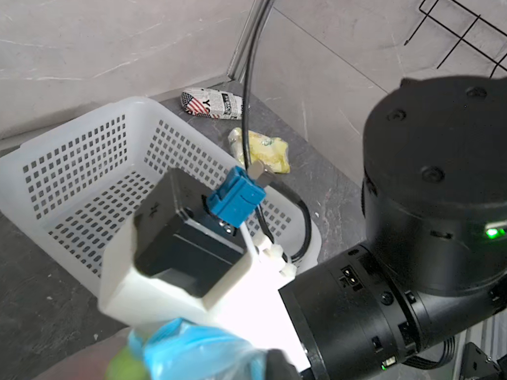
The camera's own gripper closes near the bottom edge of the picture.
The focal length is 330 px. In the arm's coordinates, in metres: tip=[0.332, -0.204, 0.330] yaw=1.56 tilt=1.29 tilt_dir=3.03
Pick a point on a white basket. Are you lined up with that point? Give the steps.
White basket: at (76, 179)
Where the gripper would land if lowered straight down: (234, 373)
Offset right in the picture ~ -0.134 m
Offset up in the picture ~ 0.295 m
Picture right, in the arm's axes = (cos(yaw), sin(yaw)) = (cos(1.56), sin(1.56)) = (0.011, 1.000)
Picture up, in the arm's axes = (-sin(yaw), cos(yaw)) = (-1.000, 0.011)
Move = offset right * picture right + offset up * picture up = -0.134 * (0.011, 1.000) + 0.295 * (-1.000, 0.011) = (-0.296, -0.131) m
Target = tip + move = (0.332, -0.204) + (-0.296, -0.131) = (0.036, -0.335) m
Distance to move = sqrt((-0.296)**2 + (-0.131)**2) = 0.324 m
Lined up (within 0.02 m)? 0.324 >= 0.02, so no
